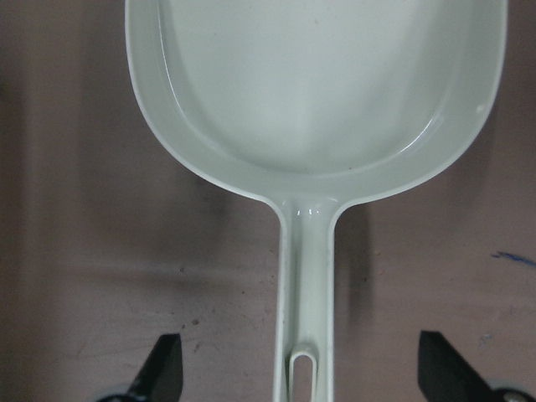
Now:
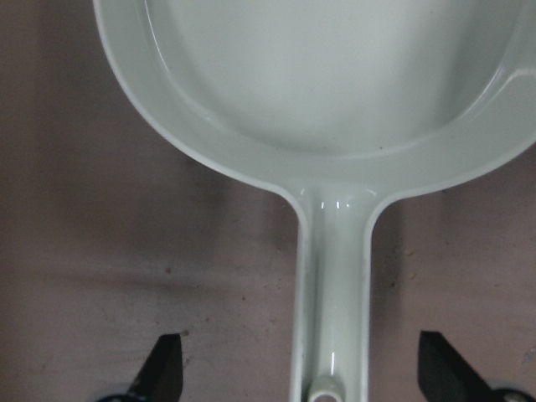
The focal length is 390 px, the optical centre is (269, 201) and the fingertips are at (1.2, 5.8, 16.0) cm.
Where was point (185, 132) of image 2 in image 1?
[196, 158]
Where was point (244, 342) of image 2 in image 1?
[244, 330]
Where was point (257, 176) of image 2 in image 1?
[250, 190]
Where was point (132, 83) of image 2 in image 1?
[155, 120]
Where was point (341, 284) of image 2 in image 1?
[314, 271]
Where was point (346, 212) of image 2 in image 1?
[316, 217]
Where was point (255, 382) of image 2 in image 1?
[254, 364]
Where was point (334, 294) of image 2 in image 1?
[309, 279]
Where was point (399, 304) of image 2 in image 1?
[372, 296]
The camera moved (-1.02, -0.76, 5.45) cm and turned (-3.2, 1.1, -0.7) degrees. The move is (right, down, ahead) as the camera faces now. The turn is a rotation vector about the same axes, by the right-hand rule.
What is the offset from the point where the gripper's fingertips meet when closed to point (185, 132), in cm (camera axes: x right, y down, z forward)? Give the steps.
Match in image 1: (196, 158)
Lens distortion: small
Without the rotation = (196, 158) rotated by (3.2, -1.1, 0.7) degrees = (188, 135)
Disparity in x = 188 − 185 = 3 px, too small to triangulate
Depth by eye ≈ 18.5 cm
Right of the camera = (x − centre x) × depth ÷ focal length = (185 − 269) × 18.5 ÷ 390 = -4.0 cm
Down from the camera = (y − centre y) × depth ÷ focal length = (132 − 201) × 18.5 ÷ 390 = -3.3 cm
From the fingertips = (right, down, depth) − fingertips = (-4.0, -3.3, 18.5) − (1.2, 5.8, 16.0) = (-5.2, -9.1, 2.5) cm
Would closing now pinch that exact spot? no
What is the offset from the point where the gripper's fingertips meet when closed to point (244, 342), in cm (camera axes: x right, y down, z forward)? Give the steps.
Match in image 1: (244, 330)
Lens distortion: small
Without the rotation = (244, 330) rotated by (3.2, -1.1, 0.7) degrees = (236, 306)
Disparity in y = 306 − 342 = -36 px
Pixels from centre = 306 − 201 = 105 px
Depth = (focal length × move down − pixels from centre × move ahead) ÷ disparity = (390 × (-0.76) − 105 × 5.45) ÷ (-36) = (-296.4 − 572.25) ÷ (-36) = -868.65 ÷ (-36) = 24.1 cm
Right of the camera = (x − centre x) × depth ÷ focal length = (244 − 269) × 24.1 ÷ 390 = -1.5 cm
Down from the camera = (y − centre y) × depth ÷ focal length = (342 − 201) × 24.1 ÷ 390 = 8.7 cm
From the fingertips = (right, down, depth) − fingertips = (-1.5, 8.7, 24.1) − (1.2, 5.8, 16.0) = (-2.7, 2.9, 8.1) cm
Would closing now pinch that exact spot? no
